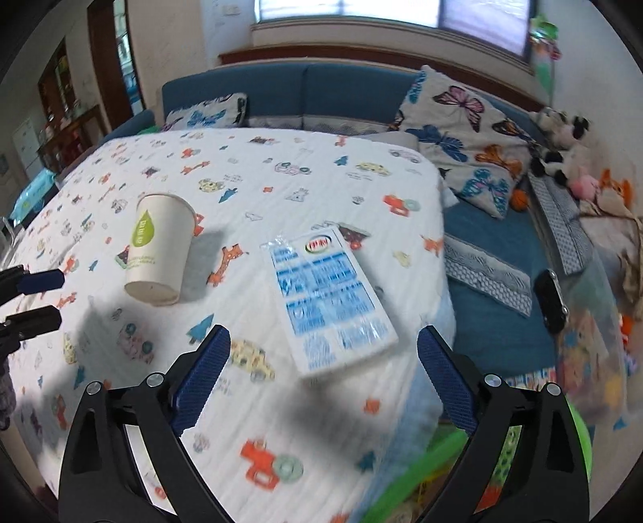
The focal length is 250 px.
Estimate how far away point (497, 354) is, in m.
0.435
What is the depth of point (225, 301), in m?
0.200
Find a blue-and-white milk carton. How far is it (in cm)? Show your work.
Pixel: (327, 301)
Edges: (281, 312), (368, 281)
Apparent size = √((368 − 281)² + (312 − 281)²) = 92 px
Actual size ≈ 6.1 cm
Depth = focal length × actual size ÷ apparent size = 250 × 6.1 ÷ 92 = 16.6 cm
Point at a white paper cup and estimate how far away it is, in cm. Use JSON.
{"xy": [158, 249], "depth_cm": 16.9}
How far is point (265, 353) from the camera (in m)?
0.173
